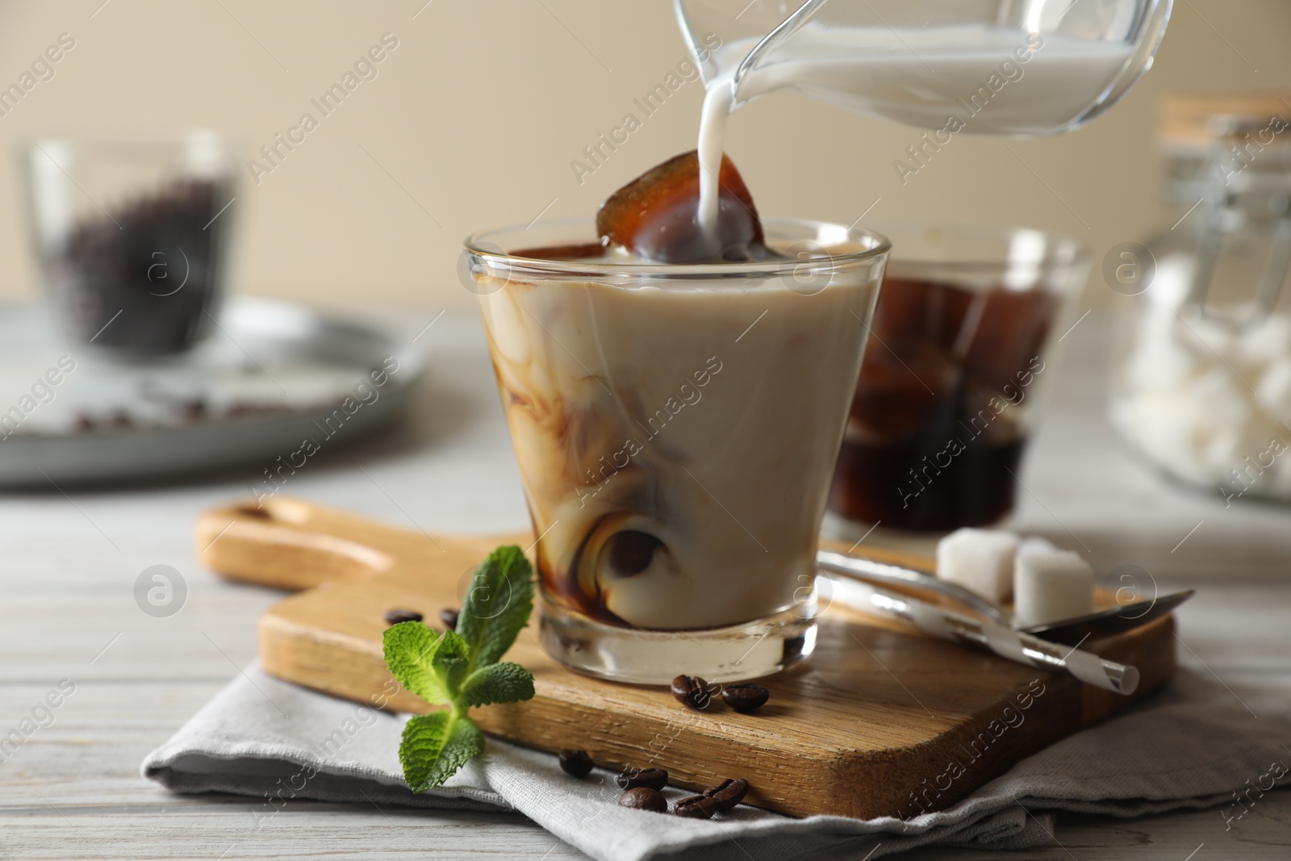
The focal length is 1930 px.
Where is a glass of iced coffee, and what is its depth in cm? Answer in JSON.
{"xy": [677, 436], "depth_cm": 36.4}
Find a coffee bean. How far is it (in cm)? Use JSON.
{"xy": [713, 800], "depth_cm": 34.4}
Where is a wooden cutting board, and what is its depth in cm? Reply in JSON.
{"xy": [785, 753], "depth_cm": 34.8}
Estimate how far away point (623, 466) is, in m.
0.37
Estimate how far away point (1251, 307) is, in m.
0.54
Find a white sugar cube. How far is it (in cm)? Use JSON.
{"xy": [1051, 587], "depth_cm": 40.0}
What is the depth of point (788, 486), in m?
0.38
